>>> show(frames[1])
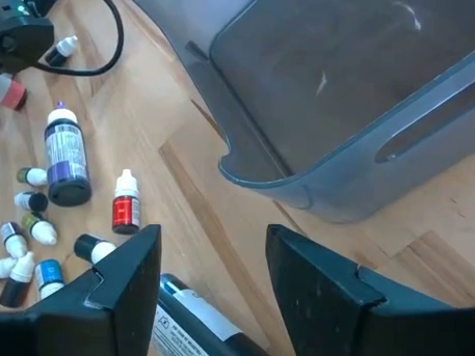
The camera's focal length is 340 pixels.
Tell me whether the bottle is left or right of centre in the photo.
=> left
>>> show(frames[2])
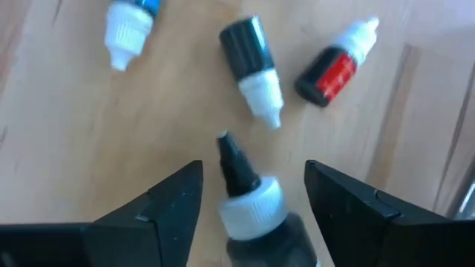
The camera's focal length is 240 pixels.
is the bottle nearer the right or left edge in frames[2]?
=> right
